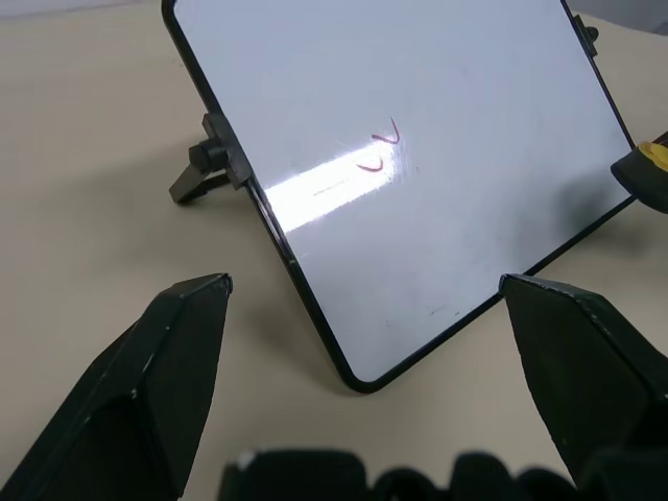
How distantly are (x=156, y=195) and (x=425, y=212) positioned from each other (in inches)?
6.52

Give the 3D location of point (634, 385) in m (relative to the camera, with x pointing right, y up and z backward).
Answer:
(0.045, -0.020, -0.061)

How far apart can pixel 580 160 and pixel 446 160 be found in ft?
0.383

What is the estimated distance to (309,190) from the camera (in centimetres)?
18.6

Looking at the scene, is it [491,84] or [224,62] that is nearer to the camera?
[224,62]

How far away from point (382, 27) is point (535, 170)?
0.125m

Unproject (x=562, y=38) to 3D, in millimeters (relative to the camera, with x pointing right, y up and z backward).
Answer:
(162, 152, -288)

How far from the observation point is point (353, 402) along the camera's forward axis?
0.182 m

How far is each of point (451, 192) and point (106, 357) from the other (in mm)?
191

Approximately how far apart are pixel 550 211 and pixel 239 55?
0.648 feet

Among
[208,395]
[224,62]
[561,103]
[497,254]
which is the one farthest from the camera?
[561,103]

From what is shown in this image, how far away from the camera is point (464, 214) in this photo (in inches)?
8.72

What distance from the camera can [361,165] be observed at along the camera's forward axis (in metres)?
0.199

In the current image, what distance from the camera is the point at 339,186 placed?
7.58 inches

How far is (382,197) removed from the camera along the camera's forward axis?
0.201 metres

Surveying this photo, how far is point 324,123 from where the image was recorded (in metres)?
0.194

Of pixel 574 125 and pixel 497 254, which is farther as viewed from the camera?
pixel 574 125

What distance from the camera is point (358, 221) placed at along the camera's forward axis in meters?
0.193

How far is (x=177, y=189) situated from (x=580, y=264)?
0.249 meters

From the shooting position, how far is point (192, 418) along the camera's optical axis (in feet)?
0.248

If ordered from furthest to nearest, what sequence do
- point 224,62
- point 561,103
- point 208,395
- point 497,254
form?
point 561,103 → point 497,254 → point 224,62 → point 208,395

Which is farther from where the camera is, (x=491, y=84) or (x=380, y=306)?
(x=491, y=84)

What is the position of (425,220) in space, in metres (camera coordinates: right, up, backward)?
(0.046, 0.016, -0.210)
